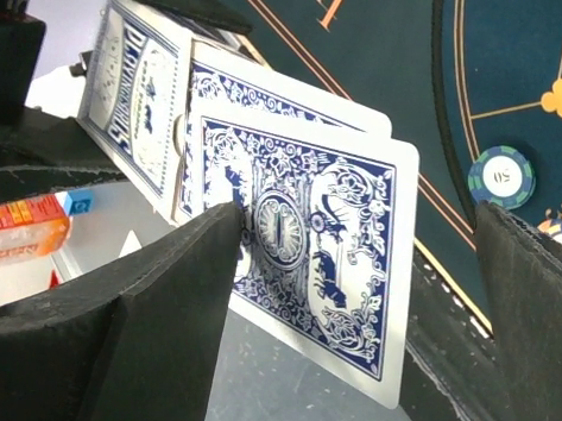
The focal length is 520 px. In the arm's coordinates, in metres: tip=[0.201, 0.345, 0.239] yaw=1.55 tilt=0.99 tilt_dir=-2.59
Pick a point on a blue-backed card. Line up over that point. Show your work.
Blue-backed card: at (319, 178)
Where the gripper would land: (352, 241)
Gap right in the picture ≈ 0.008 m, after correcting for the viewing angle (in raw pixels, the point is left of the landing spot)
Gap up in the picture ≈ 0.020 m
Picture right, in the arm's axes = (cos(yaw), sin(yaw)) = (cos(1.55), sin(1.55)) = (0.021, 1.000)
Picture up, in the arm's axes = (-sin(yaw), cos(yaw)) = (-1.000, 0.021)
Move = gap right * picture right + gap up * picture up = 0.008 * (0.021, 1.000) + 0.020 * (-1.000, 0.021) = (-0.020, 0.008) m
Target = tip + move = (0.201, 0.345) + (-0.020, 0.008) = (0.181, 0.353) m
Length of the move = sqrt((-0.020)^2 + 0.008^2) = 0.022 m
Lined up already (within 0.02 m)? 0.022 >= 0.02, so no
